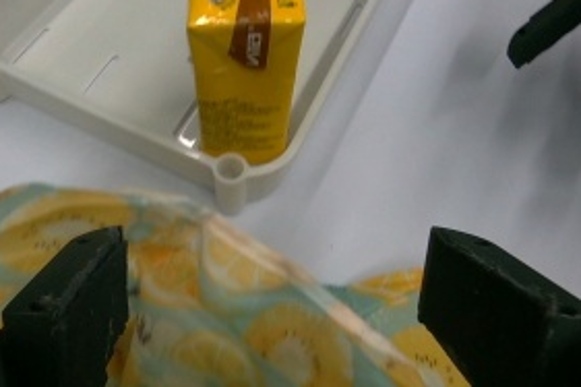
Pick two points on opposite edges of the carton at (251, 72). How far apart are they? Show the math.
Physical size ≈ 3.9 cm
Edges: (195, 72), (296, 72)
Size in the image = 296 − 195 = 101 px
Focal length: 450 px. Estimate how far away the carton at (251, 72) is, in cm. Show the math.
Distance from the camera = focal length × physical size / size in the image = 450 × 3.9 / 101 = 17.4 cm
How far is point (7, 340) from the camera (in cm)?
6.5
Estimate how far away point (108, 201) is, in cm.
15.3
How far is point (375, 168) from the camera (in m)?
0.253
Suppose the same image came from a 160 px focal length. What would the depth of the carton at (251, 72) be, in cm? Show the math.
Distance from the camera = focal length × physical size / size in the image = 160 × 3.9 / 101 = 6.2 cm
